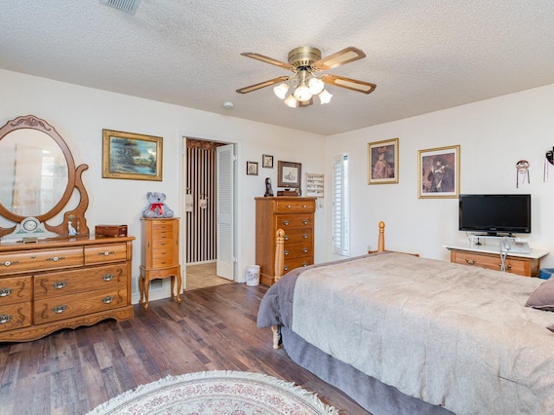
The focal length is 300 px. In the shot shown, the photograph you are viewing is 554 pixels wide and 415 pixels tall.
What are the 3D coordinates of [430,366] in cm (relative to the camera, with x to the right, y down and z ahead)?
(72, 74, 142)

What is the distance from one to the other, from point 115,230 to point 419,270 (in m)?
2.94

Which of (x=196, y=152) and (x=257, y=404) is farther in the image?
(x=196, y=152)

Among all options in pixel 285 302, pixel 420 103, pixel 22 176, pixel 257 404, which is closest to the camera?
pixel 257 404

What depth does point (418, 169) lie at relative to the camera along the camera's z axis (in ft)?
14.4

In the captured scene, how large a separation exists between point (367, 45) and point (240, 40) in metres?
1.01

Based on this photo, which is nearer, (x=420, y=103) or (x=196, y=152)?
(x=420, y=103)

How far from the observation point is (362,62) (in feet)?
8.89

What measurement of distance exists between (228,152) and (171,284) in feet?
6.97

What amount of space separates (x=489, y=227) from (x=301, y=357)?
9.08ft

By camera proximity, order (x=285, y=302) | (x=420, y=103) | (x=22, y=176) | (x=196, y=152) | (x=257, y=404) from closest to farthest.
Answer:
(x=257, y=404) < (x=285, y=302) < (x=22, y=176) < (x=420, y=103) < (x=196, y=152)

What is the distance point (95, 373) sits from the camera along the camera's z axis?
2171 millimetres

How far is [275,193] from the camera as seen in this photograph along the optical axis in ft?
16.5

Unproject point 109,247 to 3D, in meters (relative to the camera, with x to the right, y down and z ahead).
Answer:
(-1.69, 0.41, 3.05)

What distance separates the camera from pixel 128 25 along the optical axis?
2.18 meters

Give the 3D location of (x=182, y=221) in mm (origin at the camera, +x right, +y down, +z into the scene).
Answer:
(-1283, 193, 4124)

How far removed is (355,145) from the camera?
5.27 m

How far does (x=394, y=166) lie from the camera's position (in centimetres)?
467

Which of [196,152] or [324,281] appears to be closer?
[324,281]

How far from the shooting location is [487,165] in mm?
3728

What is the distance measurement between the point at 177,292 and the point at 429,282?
2.93 meters

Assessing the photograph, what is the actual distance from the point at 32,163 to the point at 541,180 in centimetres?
539

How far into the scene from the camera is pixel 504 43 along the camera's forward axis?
2374 millimetres
